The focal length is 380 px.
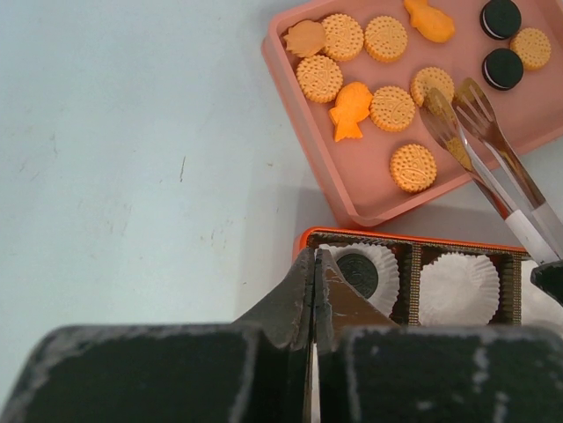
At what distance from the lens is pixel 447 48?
40.5 centimetres

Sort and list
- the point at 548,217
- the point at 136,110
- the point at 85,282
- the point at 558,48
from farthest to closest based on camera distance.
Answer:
1. the point at 558,48
2. the point at 136,110
3. the point at 85,282
4. the point at 548,217

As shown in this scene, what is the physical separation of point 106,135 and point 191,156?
79 millimetres

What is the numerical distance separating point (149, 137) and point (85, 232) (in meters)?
0.103

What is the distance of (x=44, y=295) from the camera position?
0.346 m

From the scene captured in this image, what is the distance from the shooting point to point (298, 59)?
382 mm

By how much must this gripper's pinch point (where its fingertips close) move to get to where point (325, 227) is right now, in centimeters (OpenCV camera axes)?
(2.3, -0.5, 16.8)

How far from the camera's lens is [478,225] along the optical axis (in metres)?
0.389

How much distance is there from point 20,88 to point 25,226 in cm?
12.8

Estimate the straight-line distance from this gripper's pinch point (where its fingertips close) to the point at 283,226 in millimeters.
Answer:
224

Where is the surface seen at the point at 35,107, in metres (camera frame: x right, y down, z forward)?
(-0.225, -0.096, 0.371)

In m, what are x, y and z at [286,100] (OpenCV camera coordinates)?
(0.006, -0.111, 0.380)

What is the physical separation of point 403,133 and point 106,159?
292 mm

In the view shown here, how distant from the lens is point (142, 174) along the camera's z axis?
1.212 feet

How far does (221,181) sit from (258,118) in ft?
0.244

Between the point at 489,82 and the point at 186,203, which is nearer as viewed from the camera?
the point at 186,203

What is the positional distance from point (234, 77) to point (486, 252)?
1.002 feet

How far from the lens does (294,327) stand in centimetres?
7.6

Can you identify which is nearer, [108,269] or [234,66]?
[108,269]

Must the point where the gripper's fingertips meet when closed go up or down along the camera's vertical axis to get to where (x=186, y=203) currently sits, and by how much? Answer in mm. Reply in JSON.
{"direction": "up", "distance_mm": 26}

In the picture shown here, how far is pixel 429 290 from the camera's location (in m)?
0.367

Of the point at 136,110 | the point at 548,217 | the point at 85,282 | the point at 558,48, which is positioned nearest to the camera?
the point at 548,217

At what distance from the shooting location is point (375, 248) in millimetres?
352

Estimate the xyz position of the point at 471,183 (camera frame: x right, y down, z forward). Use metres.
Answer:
(0.209, -0.030, 0.395)

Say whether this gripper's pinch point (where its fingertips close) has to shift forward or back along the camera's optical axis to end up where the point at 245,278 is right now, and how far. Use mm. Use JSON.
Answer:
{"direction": "forward", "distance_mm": 213}

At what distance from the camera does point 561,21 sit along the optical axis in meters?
0.404
